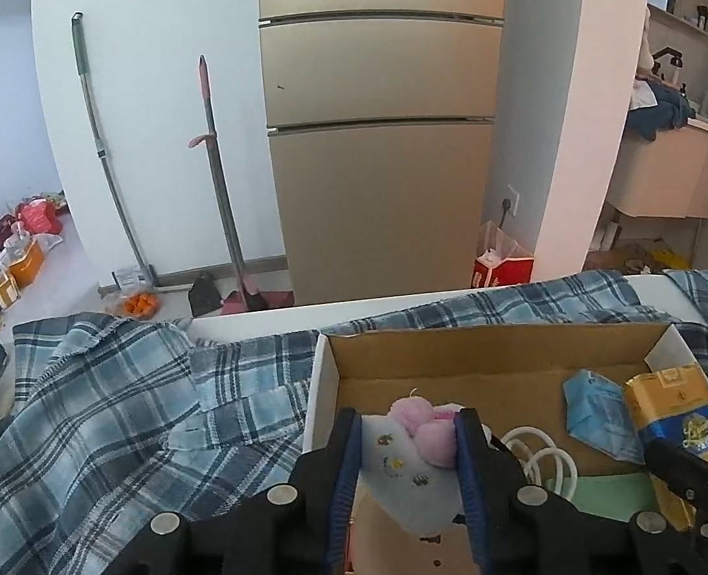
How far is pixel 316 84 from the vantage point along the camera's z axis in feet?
2.513

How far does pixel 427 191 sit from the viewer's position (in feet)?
3.107

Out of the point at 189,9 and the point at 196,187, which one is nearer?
the point at 189,9

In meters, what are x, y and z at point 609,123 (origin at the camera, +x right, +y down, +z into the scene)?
(0.735, -0.512, 0.933)

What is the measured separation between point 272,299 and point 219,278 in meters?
0.435

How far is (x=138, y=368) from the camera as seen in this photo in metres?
0.251

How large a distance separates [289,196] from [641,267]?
168.0 cm

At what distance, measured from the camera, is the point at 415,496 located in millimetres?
103

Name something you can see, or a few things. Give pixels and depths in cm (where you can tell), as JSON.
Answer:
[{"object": "small pale plush hair tie", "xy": [402, 455]}, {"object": "light blue packet", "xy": [595, 410], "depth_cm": 18.7}]

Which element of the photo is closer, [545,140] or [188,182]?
[545,140]

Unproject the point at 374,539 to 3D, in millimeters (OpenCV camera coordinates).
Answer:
(5, 98, 133)

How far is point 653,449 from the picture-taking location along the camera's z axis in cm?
12.9

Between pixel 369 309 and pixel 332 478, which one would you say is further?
pixel 369 309

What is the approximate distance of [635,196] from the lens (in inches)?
43.10

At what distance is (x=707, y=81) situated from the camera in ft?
3.773

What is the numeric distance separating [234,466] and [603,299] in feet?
1.062

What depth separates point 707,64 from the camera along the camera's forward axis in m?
1.101

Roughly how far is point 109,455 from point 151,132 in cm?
135.4
